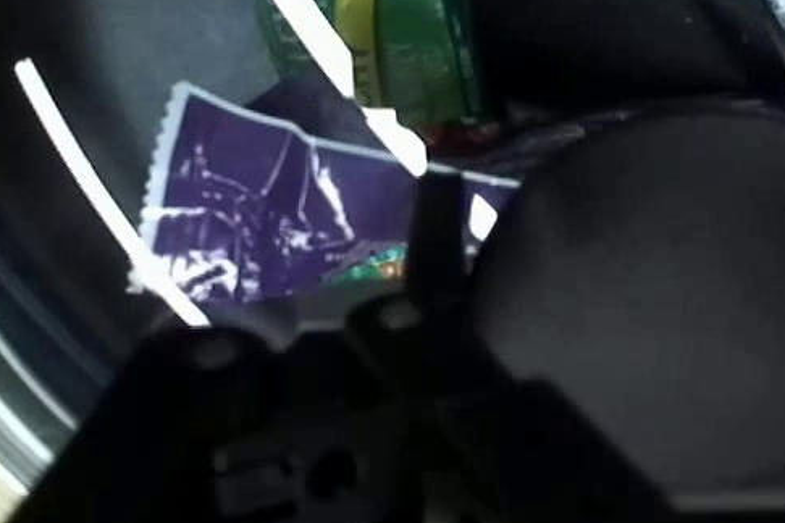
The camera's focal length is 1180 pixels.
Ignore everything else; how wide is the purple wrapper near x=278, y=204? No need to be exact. Just about 4 cm.
